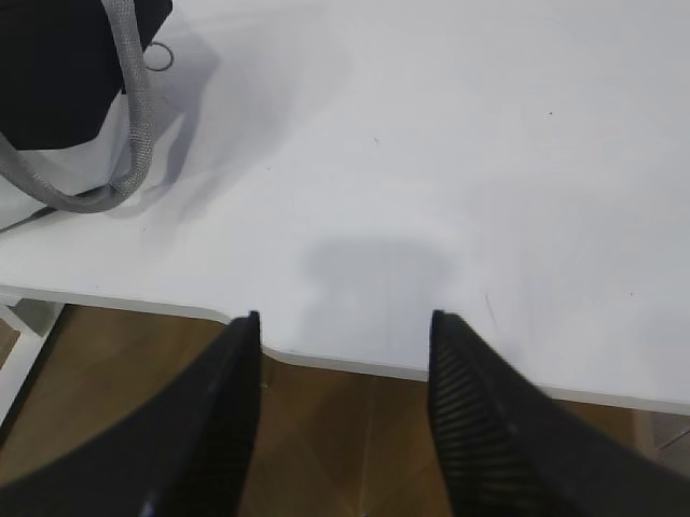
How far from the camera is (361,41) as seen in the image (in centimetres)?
54.1

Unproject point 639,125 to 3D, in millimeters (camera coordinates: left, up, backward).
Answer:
(-251, 97, -457)

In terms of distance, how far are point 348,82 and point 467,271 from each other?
0.23 metres

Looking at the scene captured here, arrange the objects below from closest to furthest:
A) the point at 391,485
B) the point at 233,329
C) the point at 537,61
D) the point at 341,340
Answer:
the point at 233,329
the point at 341,340
the point at 537,61
the point at 391,485

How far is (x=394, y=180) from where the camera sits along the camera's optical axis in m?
0.43

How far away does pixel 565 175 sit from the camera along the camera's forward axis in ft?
1.40

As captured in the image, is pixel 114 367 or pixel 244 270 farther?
pixel 114 367

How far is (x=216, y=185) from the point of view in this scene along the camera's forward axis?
42.7 centimetres

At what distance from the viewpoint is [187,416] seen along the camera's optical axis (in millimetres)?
78

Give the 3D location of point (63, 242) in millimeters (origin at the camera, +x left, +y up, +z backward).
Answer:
(211, -3, -395)

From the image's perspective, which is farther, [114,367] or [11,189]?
[114,367]

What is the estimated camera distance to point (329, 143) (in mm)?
454

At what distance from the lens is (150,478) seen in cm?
6.3

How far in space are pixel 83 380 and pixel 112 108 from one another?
1107 millimetres

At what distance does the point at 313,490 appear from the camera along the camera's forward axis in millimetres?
1158

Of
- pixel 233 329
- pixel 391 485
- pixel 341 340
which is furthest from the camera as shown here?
pixel 391 485

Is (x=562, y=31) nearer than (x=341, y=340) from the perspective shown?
No

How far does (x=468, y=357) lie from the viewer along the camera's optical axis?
3.77 inches

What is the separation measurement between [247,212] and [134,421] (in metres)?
0.34

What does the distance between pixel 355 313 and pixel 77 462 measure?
0.959ft

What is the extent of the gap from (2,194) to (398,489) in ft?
3.40

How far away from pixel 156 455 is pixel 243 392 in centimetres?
3.4

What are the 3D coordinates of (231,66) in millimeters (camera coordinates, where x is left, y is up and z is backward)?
(114, 169, -520)
